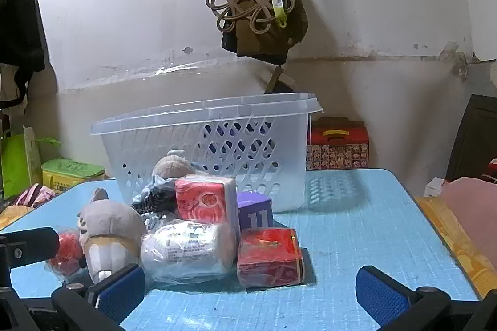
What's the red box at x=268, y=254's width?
0.047 meters.
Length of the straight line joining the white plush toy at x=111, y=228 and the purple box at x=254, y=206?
0.132 meters.
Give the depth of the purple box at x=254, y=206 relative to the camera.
0.308 meters.
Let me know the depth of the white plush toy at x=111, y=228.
0.237 meters.
